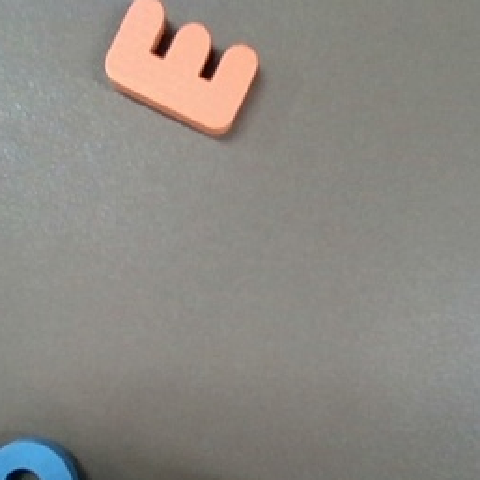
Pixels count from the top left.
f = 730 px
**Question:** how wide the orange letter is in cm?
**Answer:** 2.1

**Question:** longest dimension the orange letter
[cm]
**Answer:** 3.2

